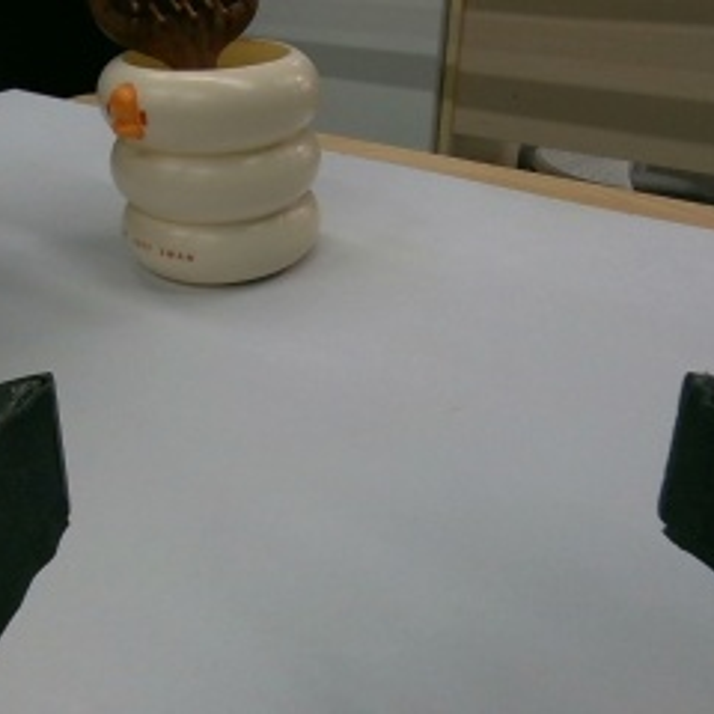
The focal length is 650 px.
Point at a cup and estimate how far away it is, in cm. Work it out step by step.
Position in the image: (215, 165)
Edge pixels: (205, 66), (232, 285)
Span in pixels = sqrt((232 - 205)^2 + (285 - 66)^2) = 221 px
Actual span ≈ 9.6 cm
Distance = focal length * actual span / span in pixels = 650 * 9.6 / 221 = 28.2 cm
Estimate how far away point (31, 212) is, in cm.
40.2
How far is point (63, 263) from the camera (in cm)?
34.5
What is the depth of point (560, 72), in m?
1.323
